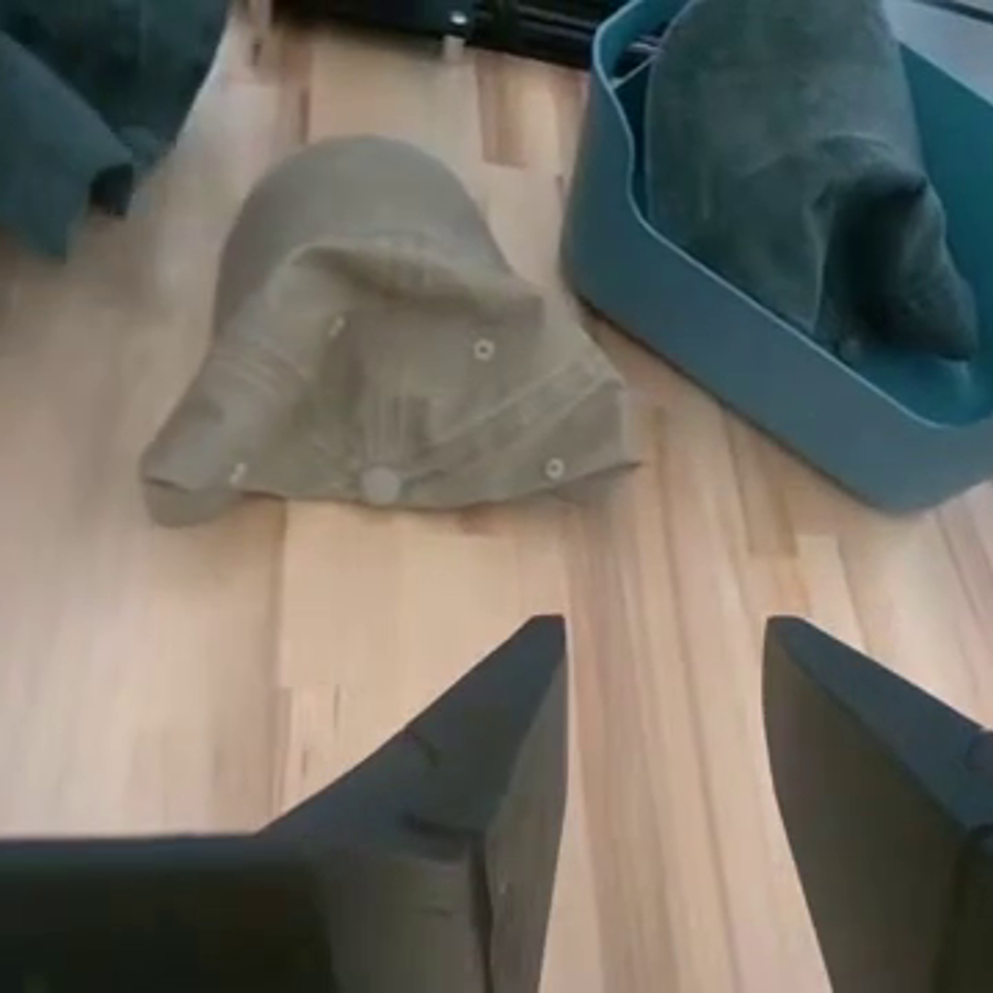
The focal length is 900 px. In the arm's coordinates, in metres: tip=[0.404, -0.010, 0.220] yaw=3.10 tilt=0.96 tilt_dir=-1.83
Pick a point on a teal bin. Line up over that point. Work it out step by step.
Teal bin: pixel (906, 423)
Spot straight below the gripper: (416, 918)
Offset right in the picture: about 0.190 m
Offset up in the picture: about 0.203 m
Picture right, in the arm's axes = (cos(yaw), sin(yaw)) = (cos(3.10), sin(3.10)) = (-0.999, 0.042)
Picture up, in the arm's axes = (-sin(yaw), cos(yaw)) = (-0.042, -0.999)
Move = offset right * picture right + offset up * picture up = 0.190 * (-0.999, 0.042) + 0.203 * (-0.042, -0.999) = (-0.198, -0.195) m
Target = tip + move = (0.404, -0.010) + (-0.198, -0.195) = (0.206, -0.205) m
Length of the move = sqrt((-0.198)^2 + (-0.195)^2) = 0.278 m
Lined up to begin with (within 0.02 m)? 0.278 >= 0.02, so no
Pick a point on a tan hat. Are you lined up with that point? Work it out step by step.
Tan hat: pixel (404, 387)
Spot straight below the gripper: (416, 918)
Offset right in the picture: about -0.030 m
Offset up in the picture: about 0.183 m
Picture right, in the arm's axes = (cos(yaw), sin(yaw)) = (cos(3.10), sin(3.10)) = (-0.999, 0.042)
Picture up, in the arm's axes = (-sin(yaw), cos(yaw)) = (-0.042, -0.999)
Move = offset right * picture right + offset up * picture up = -0.030 * (-0.999, 0.042) + 0.183 * (-0.042, -0.999) = (0.022, -0.184) m
Target = tip + move = (0.404, -0.010) + (0.022, -0.184) = (0.426, -0.194) m
Length of the move = sqrt(0.022^2 + (-0.184)^2) = 0.185 m
Lined up (within 0.02 m)? 0.185 >= 0.02, so no
